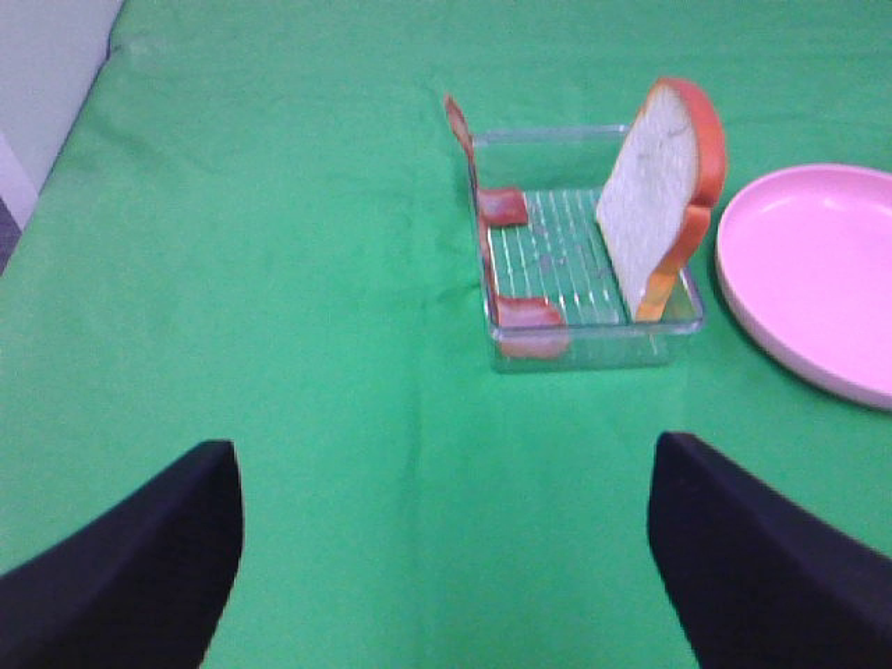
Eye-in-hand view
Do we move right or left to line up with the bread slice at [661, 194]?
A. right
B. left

A.

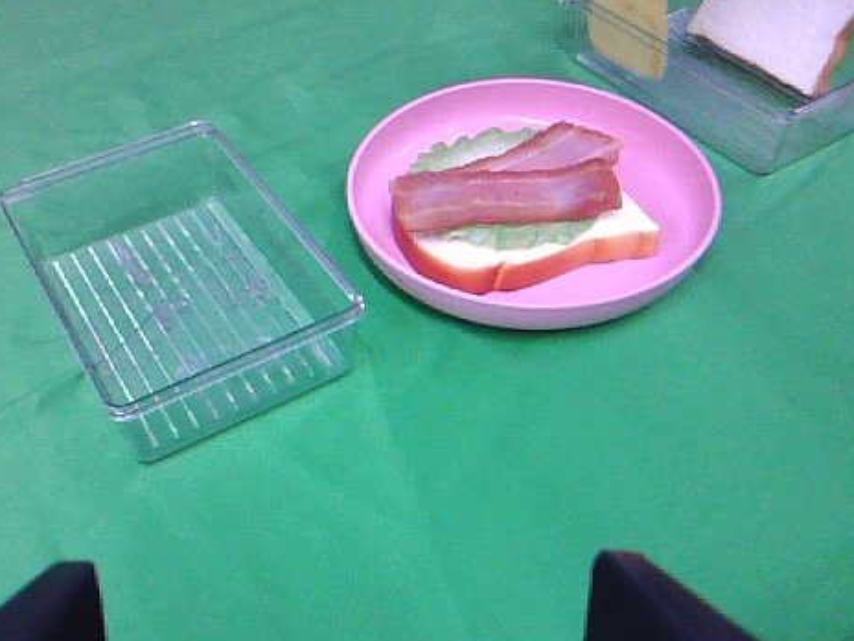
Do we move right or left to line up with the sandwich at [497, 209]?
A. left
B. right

B.

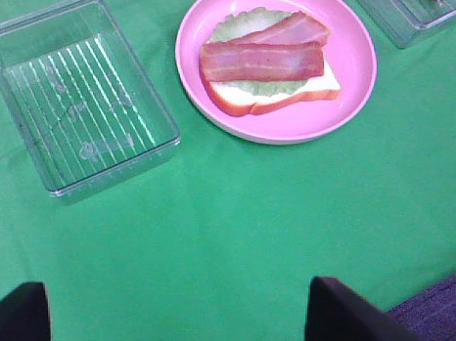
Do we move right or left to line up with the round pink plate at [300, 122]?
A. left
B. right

B.

